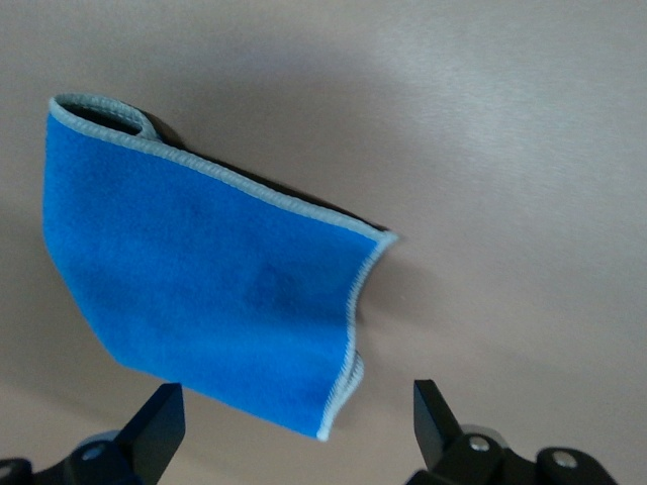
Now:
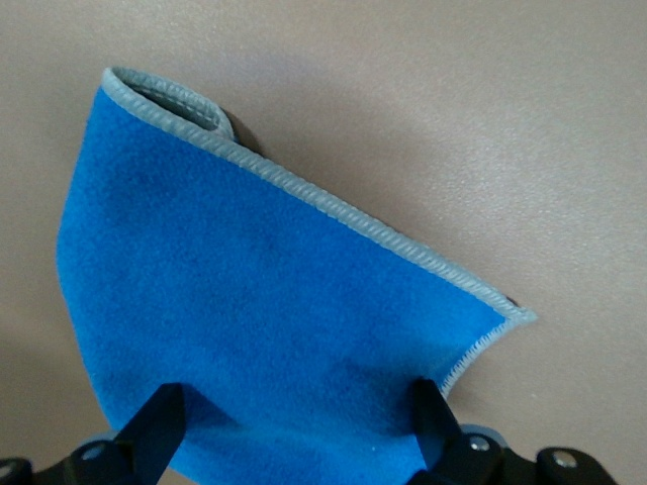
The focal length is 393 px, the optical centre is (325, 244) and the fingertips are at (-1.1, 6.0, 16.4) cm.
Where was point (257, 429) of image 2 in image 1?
[210, 342]
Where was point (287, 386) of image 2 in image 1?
[222, 308]
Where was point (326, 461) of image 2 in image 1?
[265, 358]
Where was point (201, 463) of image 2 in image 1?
[179, 371]
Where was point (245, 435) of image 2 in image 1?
[204, 348]
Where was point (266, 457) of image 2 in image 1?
[223, 361]
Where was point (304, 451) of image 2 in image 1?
[248, 352]
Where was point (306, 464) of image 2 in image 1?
[253, 362]
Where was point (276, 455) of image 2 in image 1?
[230, 358]
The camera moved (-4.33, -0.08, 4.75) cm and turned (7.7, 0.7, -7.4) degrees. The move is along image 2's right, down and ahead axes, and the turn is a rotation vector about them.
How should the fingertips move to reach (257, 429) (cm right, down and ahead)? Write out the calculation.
Match in image 1: (210, 342)
Lens distortion: small
Corrected for the turn = (210, 342) rotated by (-7.7, -0.7, 7.4) degrees = (184, 384)
Disparity in x = 184 - 257 = -73 px
Pixels from centre = 184 - 325 = -141 px
Depth = (focal length * move right - pixels from centre * move ahead) / disparity = (393 * (-4.33) - (-141) * 4.75) / (-73) = (-1701.69 - (-669.75)) / (-73) = -1031.94 / (-73) = 14.1 cm
Right of the camera = (x - centre x) * depth / focal length = (257 - 325) * 14.1 / 393 = -2.4 cm
Down from the camera = (y - centre y) * depth / focal length = (429 - 244) * 14.1 / 393 = 6.6 cm
Offset = (right, down, depth) - fingertips = (-2.4, 6.6, 14.1) - (-1.1, 6.0, 16.4) = (-1.3, 0.6, -2.3) cm
Between the fingers? yes
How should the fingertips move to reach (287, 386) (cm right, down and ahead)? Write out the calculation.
Match in image 1: (222, 308)
Lens distortion: small
Corrected for the turn = (222, 308) rotated by (-7.7, -0.7, 7.4) degrees = (203, 349)
Disparity in x = 203 - 287 = -84 px
Pixels from centre = 203 - 325 = -122 px
Depth = (focal length * move right - pixels from centre * move ahead) / disparity = (393 * (-4.33) - (-122) * 4.75) / (-84) = (-1701.69 - (-579.5)) / (-84) = -1122.19 / (-84) = 13.4 cm
Right of the camera = (x - centre x) * depth / focal length = (287 - 325) * 13.4 / 393 = -1.3 cm
Down from the camera = (y - centre y) * depth / focal length = (386 - 244) * 13.4 / 393 = 4.8 cm
Offset = (right, down, depth) - fingertips = (-1.3, 4.8, 13.4) - (-1.1, 6.0, 16.4) = (-0.2, -1.2, -3.0) cm
Between the fingers? maybe
